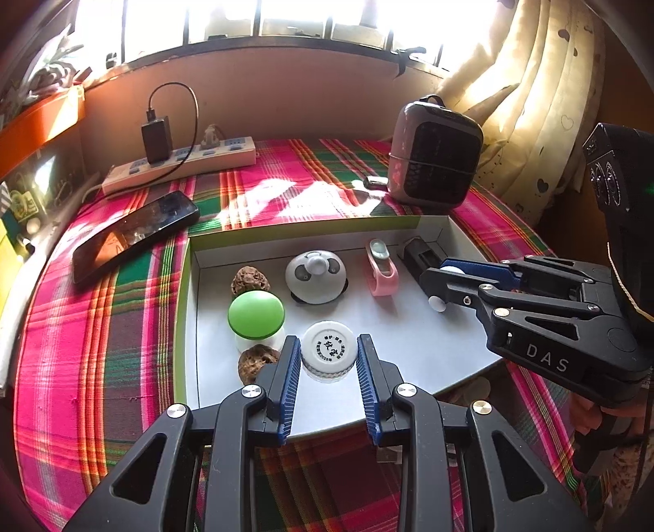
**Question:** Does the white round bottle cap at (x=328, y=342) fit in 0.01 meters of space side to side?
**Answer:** No

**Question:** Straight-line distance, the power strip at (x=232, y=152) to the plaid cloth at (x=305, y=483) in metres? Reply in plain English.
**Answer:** The straight-line distance between the power strip at (x=232, y=152) and the plaid cloth at (x=305, y=483) is 0.381 meters.

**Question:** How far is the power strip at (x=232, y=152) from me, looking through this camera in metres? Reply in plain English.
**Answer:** From the lens, the power strip at (x=232, y=152) is about 0.313 meters away.

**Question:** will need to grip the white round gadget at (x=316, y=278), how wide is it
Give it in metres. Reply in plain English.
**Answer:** Width-wise, the white round gadget at (x=316, y=278) comes in at 0.044 meters.

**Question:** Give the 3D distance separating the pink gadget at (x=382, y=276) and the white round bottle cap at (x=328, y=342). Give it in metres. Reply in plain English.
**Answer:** The 3D distance between the pink gadget at (x=382, y=276) and the white round bottle cap at (x=328, y=342) comes to 0.087 meters.

